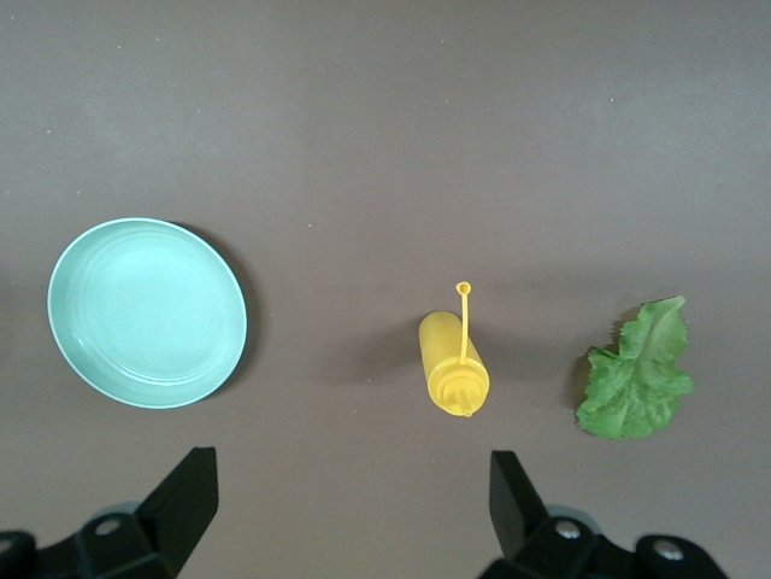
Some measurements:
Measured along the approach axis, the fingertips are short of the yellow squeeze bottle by 18.3 cm.
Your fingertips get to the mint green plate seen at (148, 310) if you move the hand 23.7 cm to the left, 0.2 cm up and 32.5 cm forward.
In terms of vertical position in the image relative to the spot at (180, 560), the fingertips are further up.
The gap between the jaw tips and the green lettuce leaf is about 44.0 cm.
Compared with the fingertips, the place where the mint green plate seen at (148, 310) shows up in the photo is higher.
